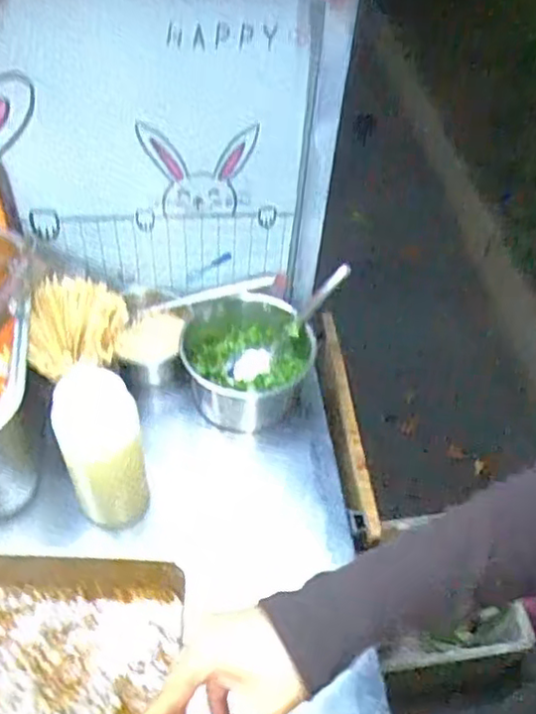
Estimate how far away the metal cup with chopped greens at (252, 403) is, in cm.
71.3
